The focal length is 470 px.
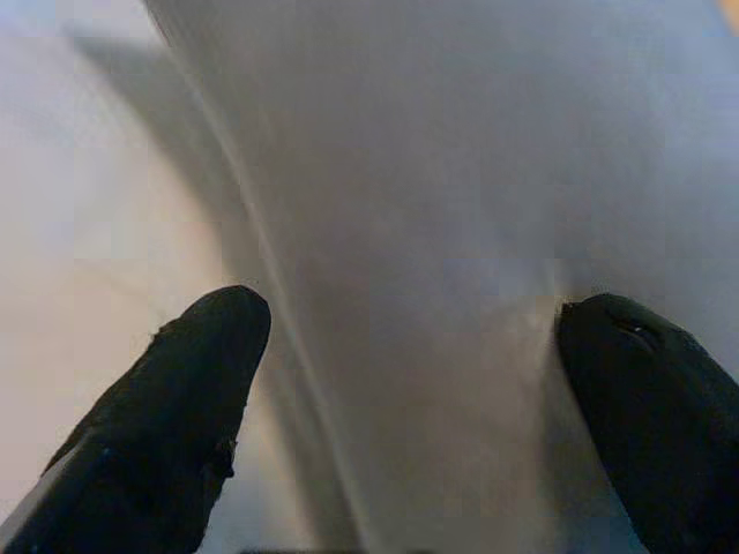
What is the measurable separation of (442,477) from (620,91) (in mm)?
94

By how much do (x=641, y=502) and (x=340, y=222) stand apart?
82 millimetres

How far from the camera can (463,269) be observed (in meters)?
0.10

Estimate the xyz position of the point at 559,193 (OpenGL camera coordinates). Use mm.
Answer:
(41, 19, -104)

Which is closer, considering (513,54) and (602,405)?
(602,405)

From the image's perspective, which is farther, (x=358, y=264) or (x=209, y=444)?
(x=358, y=264)

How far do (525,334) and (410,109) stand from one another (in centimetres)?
5.8

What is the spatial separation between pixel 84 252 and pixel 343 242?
128mm

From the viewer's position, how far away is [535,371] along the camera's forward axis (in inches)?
3.82

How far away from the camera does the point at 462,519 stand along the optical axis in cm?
9.5

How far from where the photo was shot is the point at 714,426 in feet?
0.20

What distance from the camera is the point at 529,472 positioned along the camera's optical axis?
92mm

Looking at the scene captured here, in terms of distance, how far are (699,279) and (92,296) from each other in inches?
7.60

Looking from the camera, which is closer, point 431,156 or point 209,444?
point 209,444

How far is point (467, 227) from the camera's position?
0.10m

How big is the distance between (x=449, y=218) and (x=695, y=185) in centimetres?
5.4

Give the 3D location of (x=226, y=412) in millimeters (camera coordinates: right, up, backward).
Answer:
(-24, -22, -77)

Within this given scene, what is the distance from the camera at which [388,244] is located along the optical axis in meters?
0.11

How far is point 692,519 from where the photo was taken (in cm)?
6.3

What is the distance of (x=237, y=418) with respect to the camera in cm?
8.4

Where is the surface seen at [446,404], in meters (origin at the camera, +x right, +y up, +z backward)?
(0.015, -0.027, -0.101)
